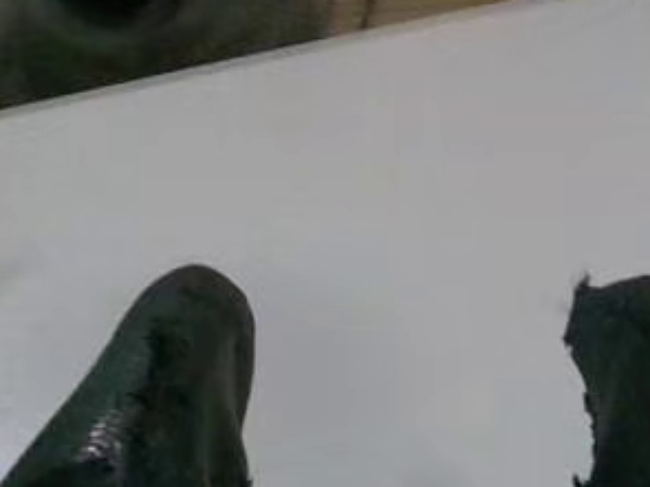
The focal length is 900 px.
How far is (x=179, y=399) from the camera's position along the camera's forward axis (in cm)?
7.4

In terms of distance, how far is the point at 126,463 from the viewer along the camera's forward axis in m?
0.07

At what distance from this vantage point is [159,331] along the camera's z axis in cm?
8.0

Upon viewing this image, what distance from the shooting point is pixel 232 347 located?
9.0cm

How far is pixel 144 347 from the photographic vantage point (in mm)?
78
